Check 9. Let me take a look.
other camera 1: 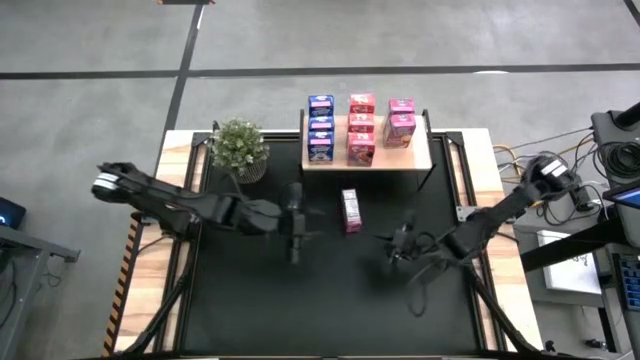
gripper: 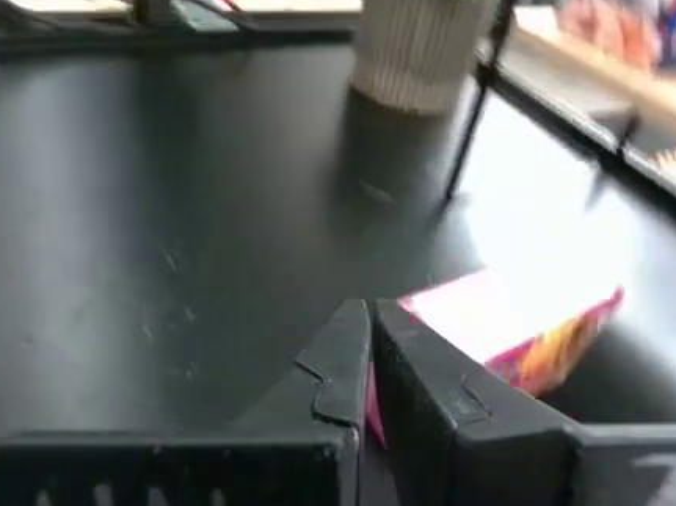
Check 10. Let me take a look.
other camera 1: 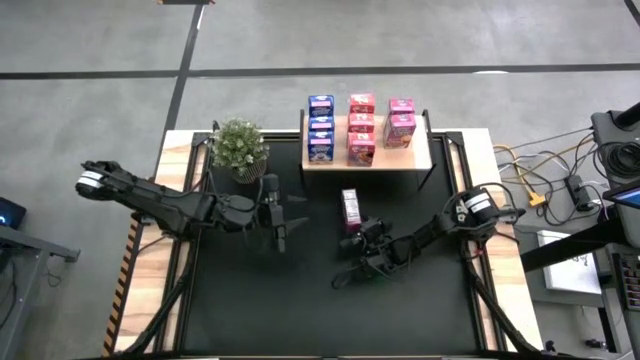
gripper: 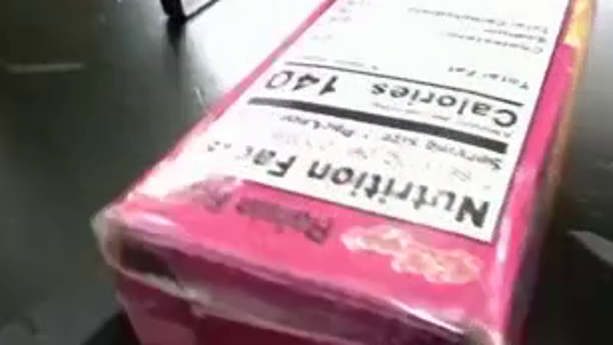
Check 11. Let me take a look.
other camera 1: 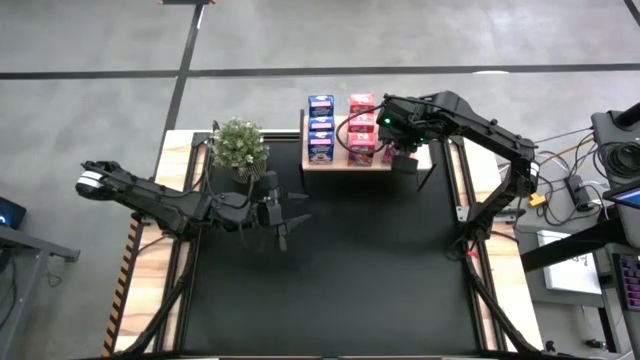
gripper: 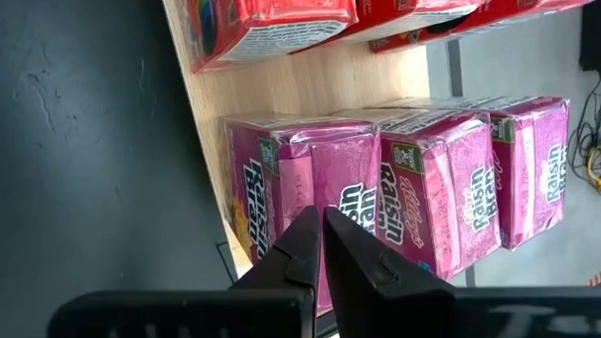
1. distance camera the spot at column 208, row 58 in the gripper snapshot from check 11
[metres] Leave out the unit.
0.149
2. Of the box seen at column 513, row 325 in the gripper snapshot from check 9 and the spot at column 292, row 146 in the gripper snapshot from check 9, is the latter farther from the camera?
yes
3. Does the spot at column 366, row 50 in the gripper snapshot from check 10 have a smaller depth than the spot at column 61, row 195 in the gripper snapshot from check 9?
yes
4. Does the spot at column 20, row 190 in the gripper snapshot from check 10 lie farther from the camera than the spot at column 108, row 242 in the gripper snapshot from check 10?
yes
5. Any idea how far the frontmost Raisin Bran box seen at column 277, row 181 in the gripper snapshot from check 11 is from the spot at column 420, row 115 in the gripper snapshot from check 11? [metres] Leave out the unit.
0.084
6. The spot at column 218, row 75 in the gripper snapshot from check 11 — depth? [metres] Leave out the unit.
0.208
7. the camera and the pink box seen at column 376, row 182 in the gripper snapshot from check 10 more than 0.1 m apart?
no
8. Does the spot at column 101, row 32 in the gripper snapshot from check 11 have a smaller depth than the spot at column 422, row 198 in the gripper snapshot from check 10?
no
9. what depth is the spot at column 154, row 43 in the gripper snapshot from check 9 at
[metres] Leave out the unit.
0.567
